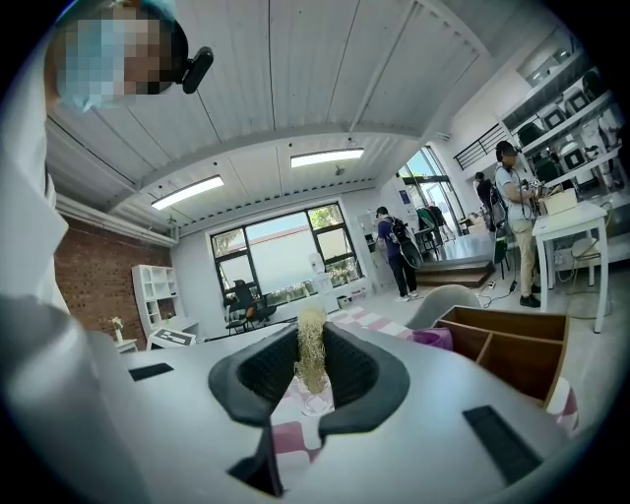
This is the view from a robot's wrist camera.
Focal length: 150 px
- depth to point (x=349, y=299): 3.16 metres
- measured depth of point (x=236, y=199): 2.95 metres
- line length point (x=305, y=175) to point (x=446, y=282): 3.44 metres
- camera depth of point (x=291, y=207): 3.62 metres
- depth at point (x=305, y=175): 2.95 metres
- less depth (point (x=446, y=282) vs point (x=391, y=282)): Point (x=446, y=282)
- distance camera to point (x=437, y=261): 2.89 metres
